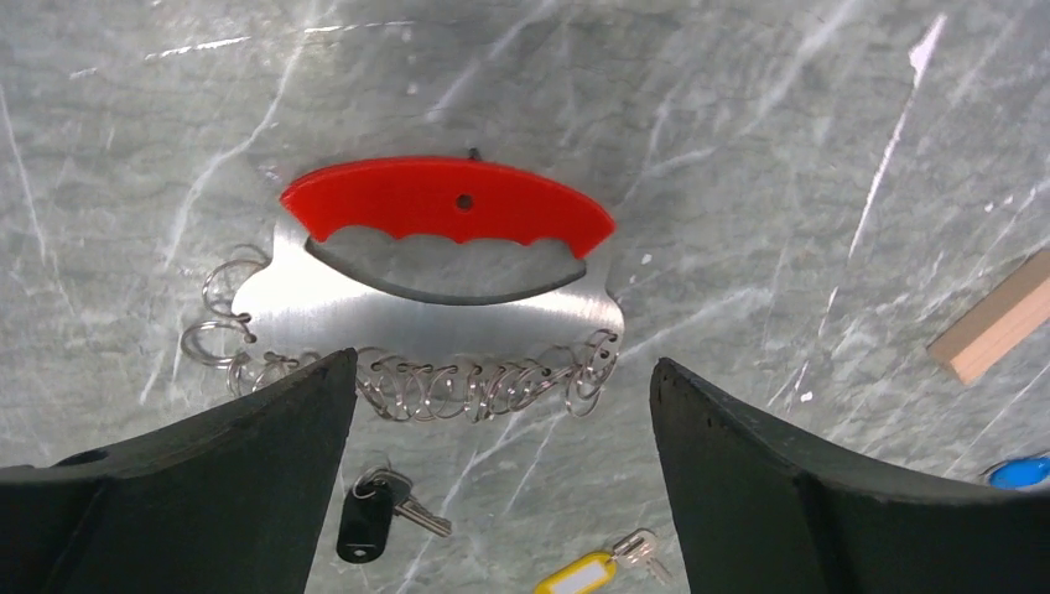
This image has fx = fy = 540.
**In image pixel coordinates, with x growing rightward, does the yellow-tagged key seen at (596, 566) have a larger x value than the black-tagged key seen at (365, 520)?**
yes

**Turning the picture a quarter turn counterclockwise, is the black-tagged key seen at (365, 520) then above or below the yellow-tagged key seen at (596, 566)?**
below

